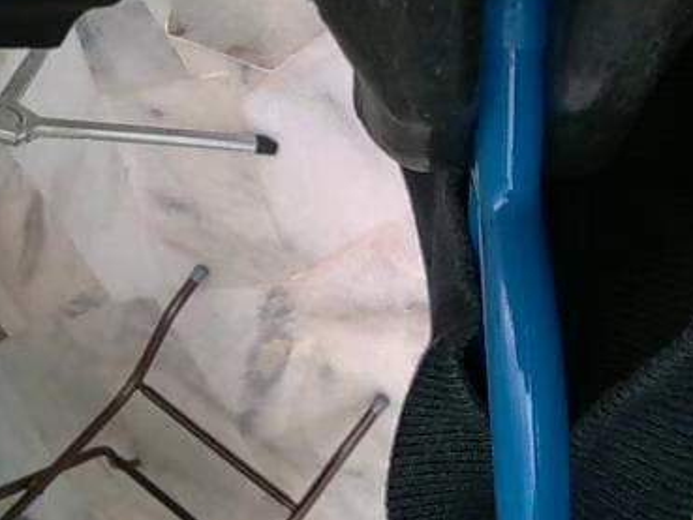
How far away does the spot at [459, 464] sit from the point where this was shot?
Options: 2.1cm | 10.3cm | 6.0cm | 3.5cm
10.3cm
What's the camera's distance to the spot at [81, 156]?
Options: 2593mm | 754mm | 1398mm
1398mm
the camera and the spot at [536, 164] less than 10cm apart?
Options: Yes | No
Yes
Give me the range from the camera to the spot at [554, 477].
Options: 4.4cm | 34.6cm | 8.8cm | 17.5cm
8.8cm
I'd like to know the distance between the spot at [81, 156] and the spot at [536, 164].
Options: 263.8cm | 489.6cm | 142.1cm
142.1cm
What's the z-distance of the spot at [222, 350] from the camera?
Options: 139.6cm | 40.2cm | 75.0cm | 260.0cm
139.6cm
